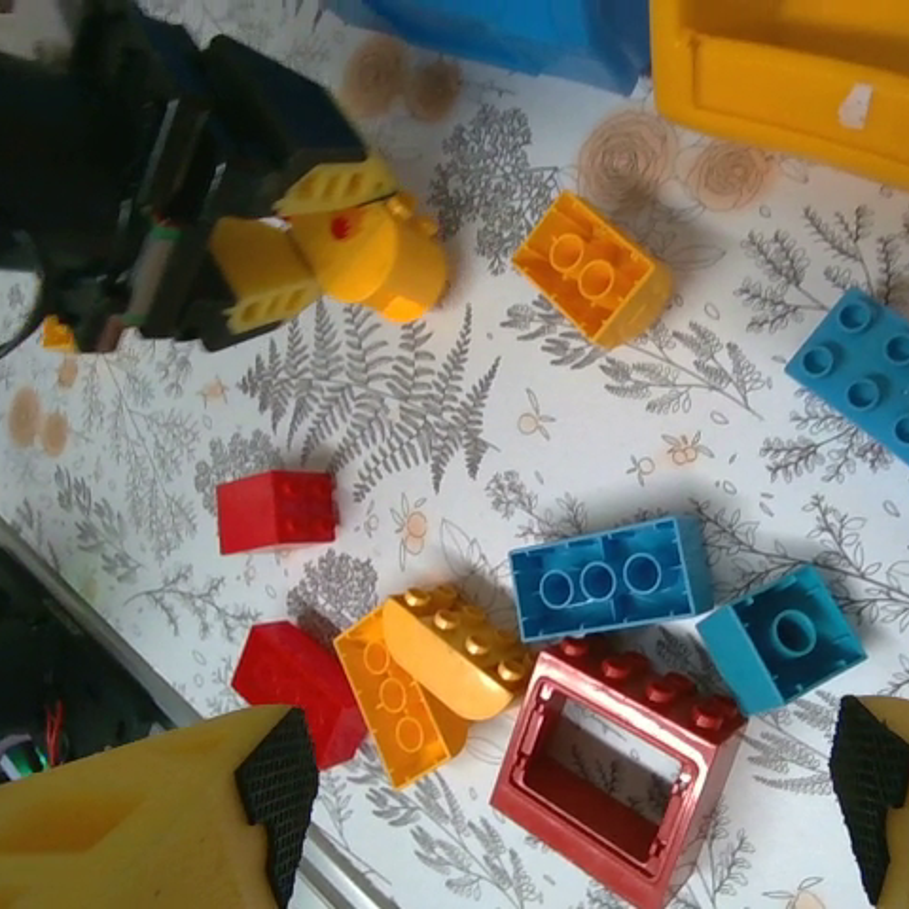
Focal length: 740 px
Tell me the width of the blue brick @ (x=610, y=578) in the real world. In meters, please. 0.032 m
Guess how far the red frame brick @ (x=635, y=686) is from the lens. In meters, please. 0.230 m
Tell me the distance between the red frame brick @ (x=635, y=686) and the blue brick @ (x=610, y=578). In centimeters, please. 3.7 cm
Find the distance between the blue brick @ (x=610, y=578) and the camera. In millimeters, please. 250 mm
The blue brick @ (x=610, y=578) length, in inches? 2.7 in
